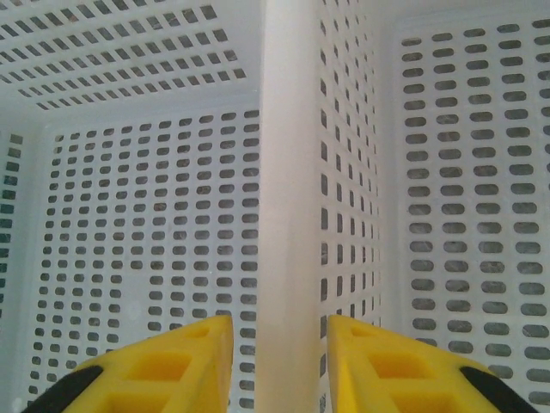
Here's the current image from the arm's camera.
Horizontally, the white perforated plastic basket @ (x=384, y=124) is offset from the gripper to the right.
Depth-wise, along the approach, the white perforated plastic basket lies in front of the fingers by 0.121 m.
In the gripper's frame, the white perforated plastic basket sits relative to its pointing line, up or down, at 0.030 m up.
